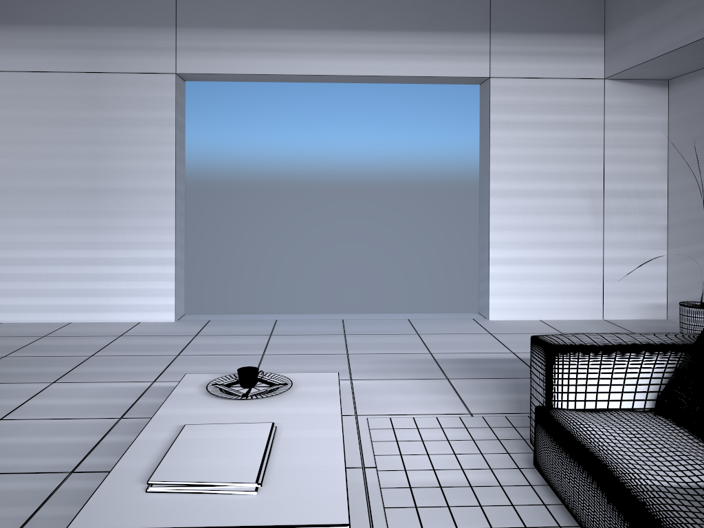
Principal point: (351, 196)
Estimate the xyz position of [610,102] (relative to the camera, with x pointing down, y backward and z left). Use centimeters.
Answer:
(-86, -559, -238)

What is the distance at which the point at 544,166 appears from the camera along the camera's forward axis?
5.56m

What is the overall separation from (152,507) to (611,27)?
5.38 meters

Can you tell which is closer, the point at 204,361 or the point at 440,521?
the point at 440,521

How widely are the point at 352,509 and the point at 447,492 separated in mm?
389

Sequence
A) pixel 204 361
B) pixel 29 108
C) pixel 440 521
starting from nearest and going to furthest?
1. pixel 440 521
2. pixel 204 361
3. pixel 29 108

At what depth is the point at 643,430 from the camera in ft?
7.22

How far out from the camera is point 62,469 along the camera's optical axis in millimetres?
2529

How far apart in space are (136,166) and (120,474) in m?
4.10

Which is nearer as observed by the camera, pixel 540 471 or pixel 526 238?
pixel 540 471

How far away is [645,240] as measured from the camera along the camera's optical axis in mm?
5607

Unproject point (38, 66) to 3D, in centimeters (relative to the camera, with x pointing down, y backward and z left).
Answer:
(-115, -536, 277)

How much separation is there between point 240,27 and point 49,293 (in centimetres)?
291

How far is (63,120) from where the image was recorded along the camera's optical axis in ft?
17.6

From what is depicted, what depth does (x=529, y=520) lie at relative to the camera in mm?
2138

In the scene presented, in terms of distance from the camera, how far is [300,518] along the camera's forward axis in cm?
143

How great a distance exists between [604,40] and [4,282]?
583cm

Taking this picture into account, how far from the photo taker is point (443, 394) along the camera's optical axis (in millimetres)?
3481

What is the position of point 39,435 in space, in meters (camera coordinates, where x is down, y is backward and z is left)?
(1.14, -2.88, 1.48)

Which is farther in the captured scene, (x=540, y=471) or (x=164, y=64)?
(x=164, y=64)

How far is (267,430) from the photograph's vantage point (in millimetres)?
1898

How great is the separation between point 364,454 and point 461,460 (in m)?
0.42

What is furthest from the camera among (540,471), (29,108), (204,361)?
(29,108)
